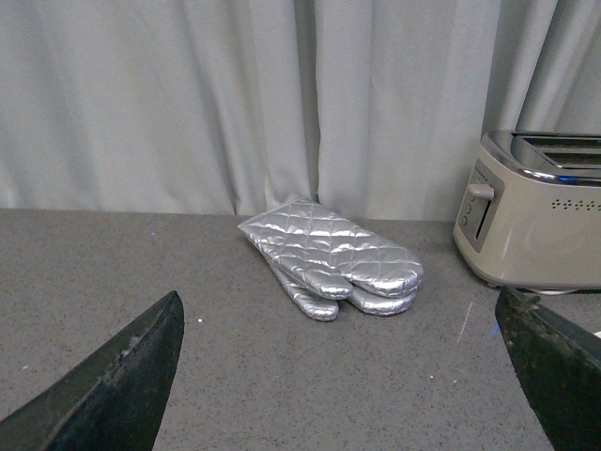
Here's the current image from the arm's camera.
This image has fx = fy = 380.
Determine whether the silver quilted mitt located at (332, 258) is within 30 centimetres of the end-effector fingertips.
Answer:
no
